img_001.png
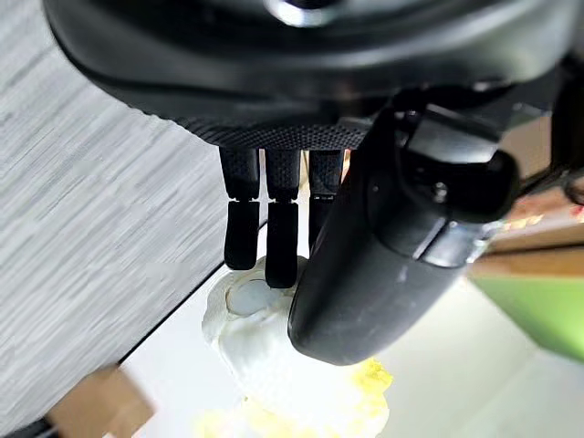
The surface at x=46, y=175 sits 79.1 cm from the camera.
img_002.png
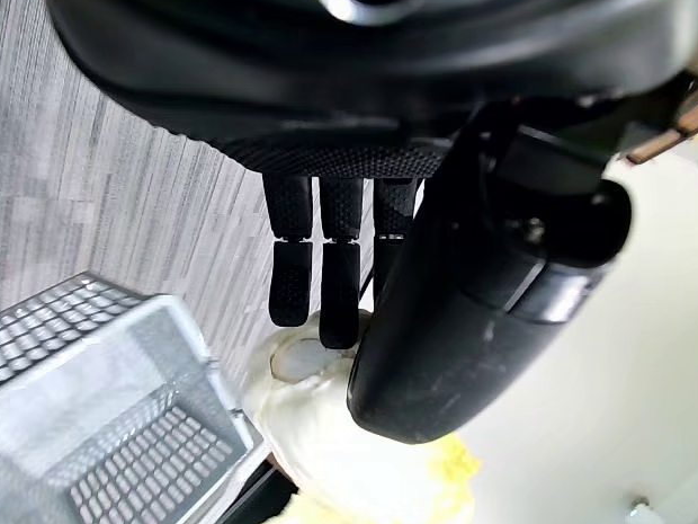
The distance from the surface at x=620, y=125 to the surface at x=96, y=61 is 7.2 cm.
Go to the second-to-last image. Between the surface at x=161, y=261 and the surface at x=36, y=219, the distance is 76.3 cm.
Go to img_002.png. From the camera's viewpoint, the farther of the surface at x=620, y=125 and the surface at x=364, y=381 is the surface at x=364, y=381.
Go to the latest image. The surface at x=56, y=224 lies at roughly 77.9 cm from the camera.
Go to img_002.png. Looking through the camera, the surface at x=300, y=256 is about 14.4 cm away.
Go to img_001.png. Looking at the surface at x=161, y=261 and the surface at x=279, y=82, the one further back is the surface at x=161, y=261.
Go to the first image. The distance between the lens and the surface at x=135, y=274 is 148.9 cm.
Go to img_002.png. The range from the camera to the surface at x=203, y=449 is 58.2 cm.
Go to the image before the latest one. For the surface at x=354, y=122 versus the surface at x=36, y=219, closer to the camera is the surface at x=354, y=122.
